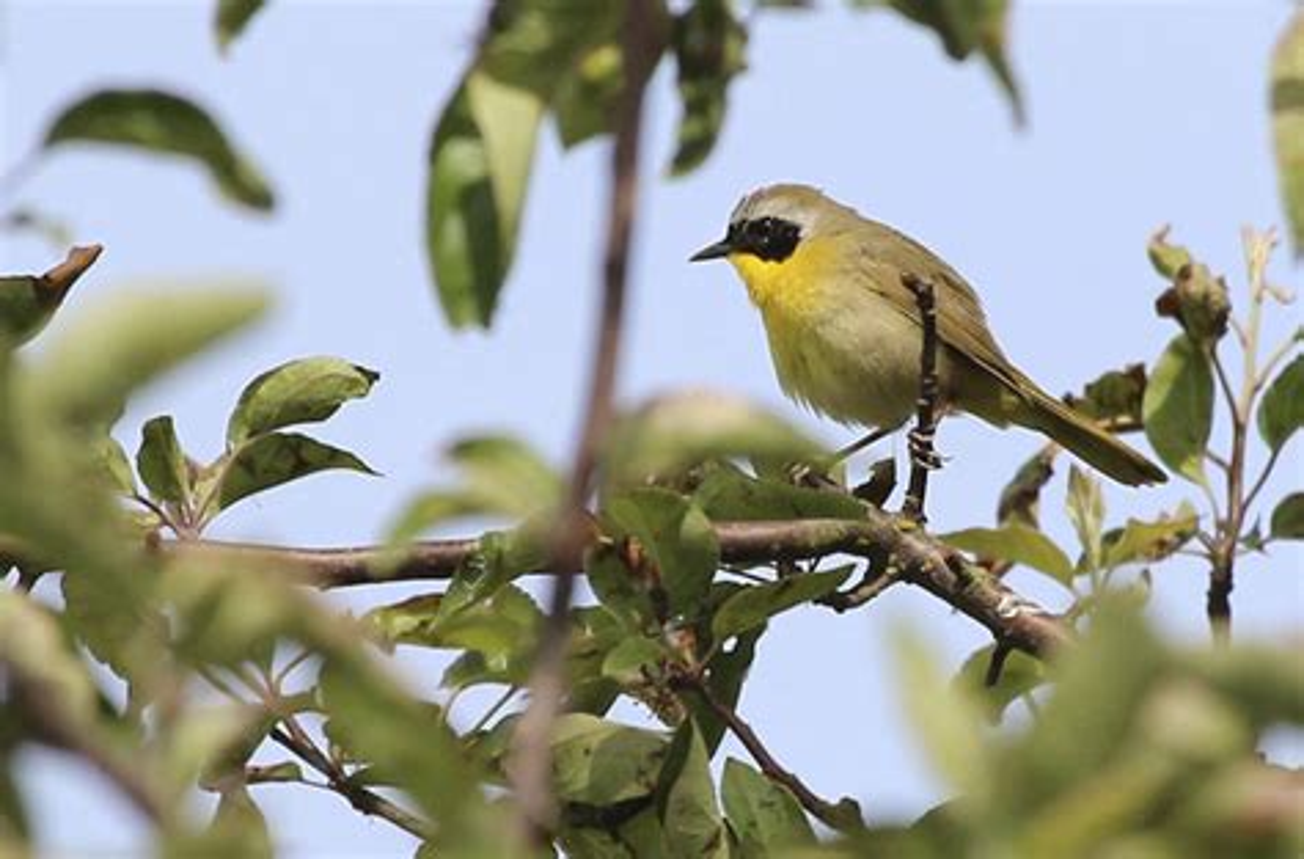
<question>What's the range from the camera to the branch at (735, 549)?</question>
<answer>That's 0.799 meters.</answer>
